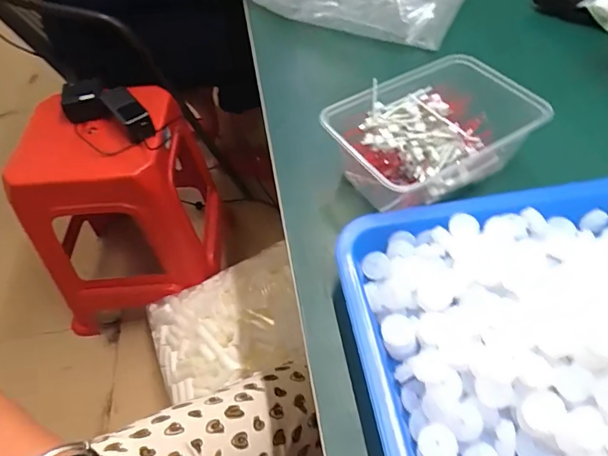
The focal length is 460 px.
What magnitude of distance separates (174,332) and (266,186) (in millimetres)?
719

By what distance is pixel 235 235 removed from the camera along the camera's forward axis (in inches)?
48.97

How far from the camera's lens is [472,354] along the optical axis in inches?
11.29

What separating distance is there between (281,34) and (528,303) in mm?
512

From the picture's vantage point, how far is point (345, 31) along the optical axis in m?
0.616

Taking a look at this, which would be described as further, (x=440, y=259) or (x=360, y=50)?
(x=360, y=50)

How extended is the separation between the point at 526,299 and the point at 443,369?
0.076m

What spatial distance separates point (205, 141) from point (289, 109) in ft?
3.038

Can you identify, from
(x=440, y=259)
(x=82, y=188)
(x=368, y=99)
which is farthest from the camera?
(x=82, y=188)

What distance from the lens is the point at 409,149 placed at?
0.387m

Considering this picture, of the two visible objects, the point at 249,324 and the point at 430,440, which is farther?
the point at 249,324

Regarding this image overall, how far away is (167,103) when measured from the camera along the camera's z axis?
40.28 inches

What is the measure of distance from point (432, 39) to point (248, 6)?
28.0cm

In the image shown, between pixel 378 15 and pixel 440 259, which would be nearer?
pixel 440 259

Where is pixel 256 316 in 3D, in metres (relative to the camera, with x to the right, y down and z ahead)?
(-0.093, 0.170, 0.899)

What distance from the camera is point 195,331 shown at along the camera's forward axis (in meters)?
0.927

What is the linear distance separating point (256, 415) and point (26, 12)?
103.1 centimetres

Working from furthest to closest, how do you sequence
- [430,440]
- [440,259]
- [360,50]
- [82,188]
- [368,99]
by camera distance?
[82,188]
[360,50]
[368,99]
[440,259]
[430,440]

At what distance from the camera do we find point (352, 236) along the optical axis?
0.352 metres

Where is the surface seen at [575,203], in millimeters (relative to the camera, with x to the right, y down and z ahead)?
(216, -19, 370)

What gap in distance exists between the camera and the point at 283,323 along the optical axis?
883mm

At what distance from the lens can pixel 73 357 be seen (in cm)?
116.1

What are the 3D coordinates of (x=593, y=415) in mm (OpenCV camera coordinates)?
(155, 100, 249)
